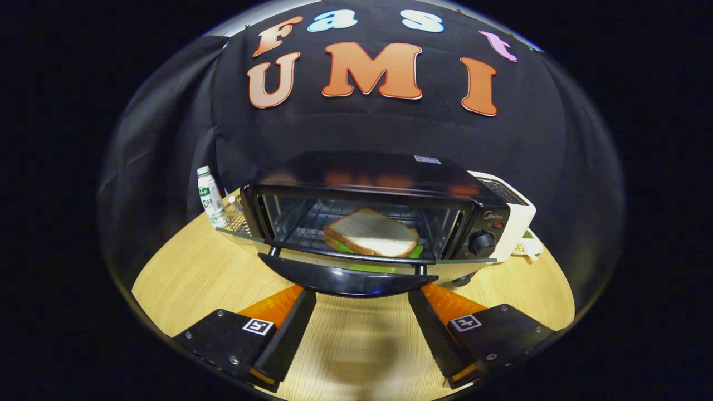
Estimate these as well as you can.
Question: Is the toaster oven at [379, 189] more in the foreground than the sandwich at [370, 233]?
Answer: Yes.

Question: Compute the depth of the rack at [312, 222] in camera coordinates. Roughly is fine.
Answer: Around 33 cm.

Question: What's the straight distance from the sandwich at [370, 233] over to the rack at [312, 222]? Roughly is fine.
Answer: I'd say 15 cm.

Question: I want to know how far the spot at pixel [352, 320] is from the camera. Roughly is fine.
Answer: I'd estimate 20 cm.

